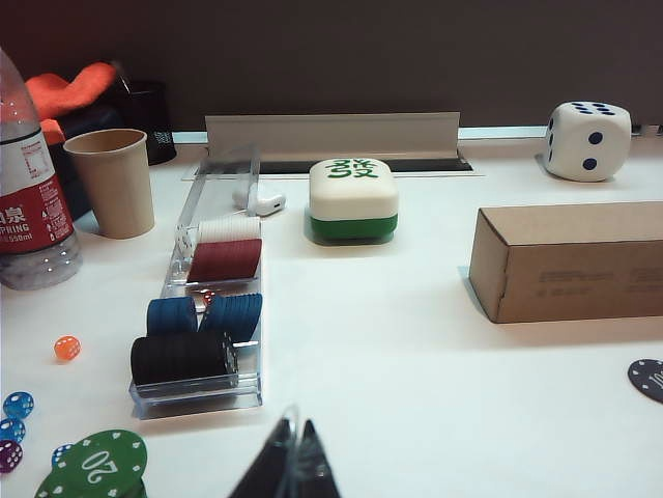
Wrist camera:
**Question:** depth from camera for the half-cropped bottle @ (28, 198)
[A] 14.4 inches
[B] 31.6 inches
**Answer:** A

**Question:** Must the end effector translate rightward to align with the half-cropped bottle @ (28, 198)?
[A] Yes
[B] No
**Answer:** B

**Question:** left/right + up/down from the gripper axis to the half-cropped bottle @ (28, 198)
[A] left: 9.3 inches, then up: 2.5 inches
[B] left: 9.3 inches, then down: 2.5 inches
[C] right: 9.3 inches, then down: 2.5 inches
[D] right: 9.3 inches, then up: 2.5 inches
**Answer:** B

